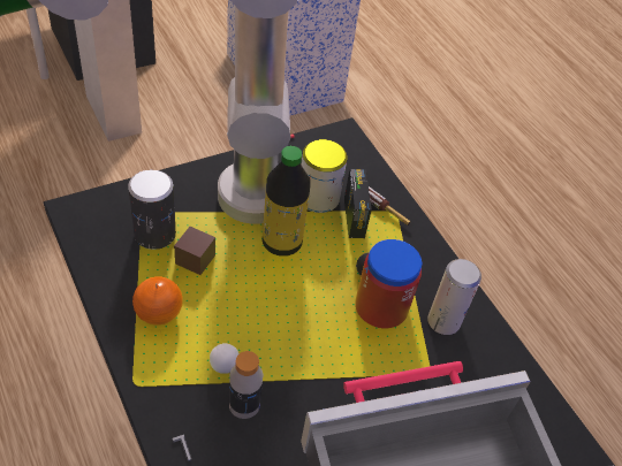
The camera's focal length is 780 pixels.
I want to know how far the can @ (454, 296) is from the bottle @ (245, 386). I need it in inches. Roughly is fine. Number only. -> 13
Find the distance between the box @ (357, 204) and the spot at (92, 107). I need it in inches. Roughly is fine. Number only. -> 60
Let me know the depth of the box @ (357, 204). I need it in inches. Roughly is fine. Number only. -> 50
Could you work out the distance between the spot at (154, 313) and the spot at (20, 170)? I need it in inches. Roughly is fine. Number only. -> 55
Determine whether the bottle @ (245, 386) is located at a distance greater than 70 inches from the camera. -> nope
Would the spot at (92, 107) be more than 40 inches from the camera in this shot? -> yep
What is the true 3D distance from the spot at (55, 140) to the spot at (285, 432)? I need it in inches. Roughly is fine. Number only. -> 65
